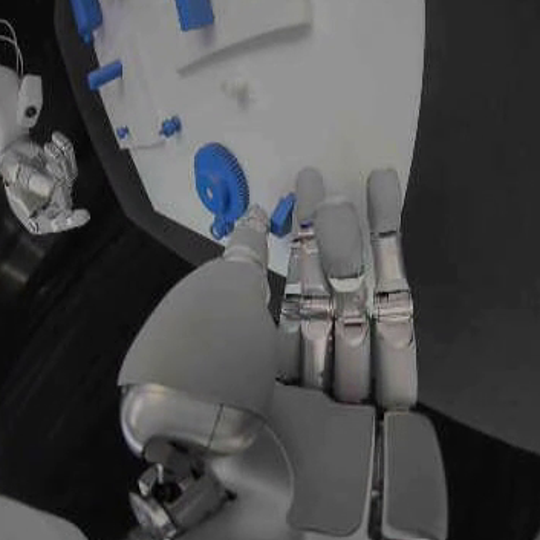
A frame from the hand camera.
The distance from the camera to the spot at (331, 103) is 9.8 cm.
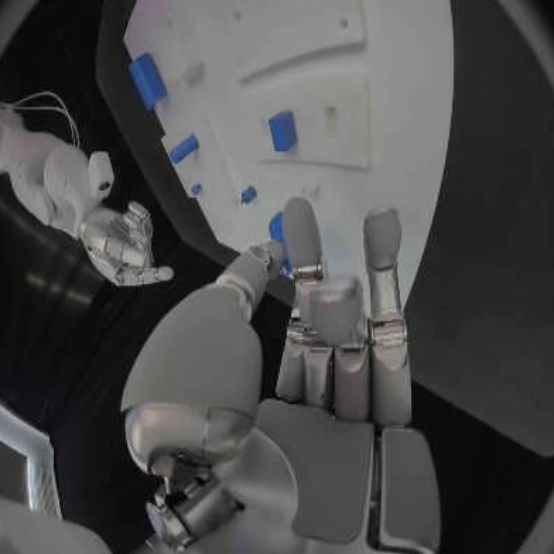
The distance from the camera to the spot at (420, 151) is 10.2 cm.
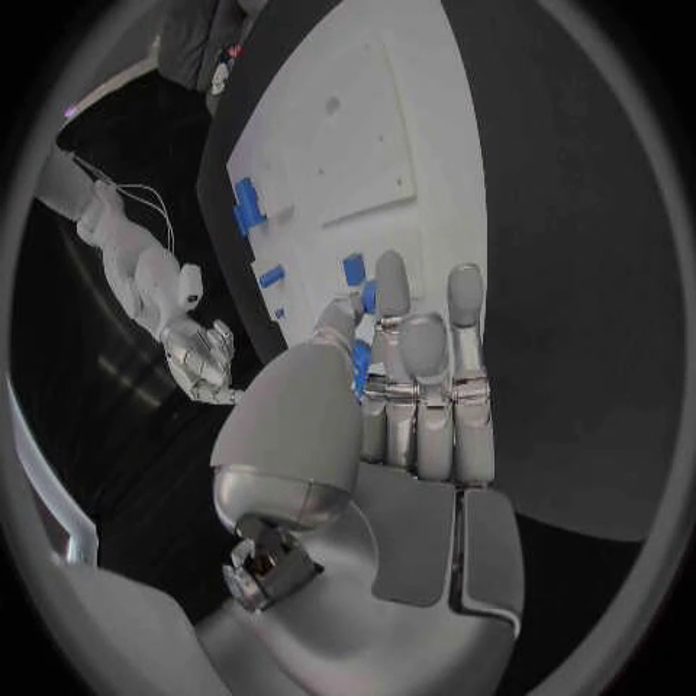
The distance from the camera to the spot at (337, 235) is 19.1 cm.
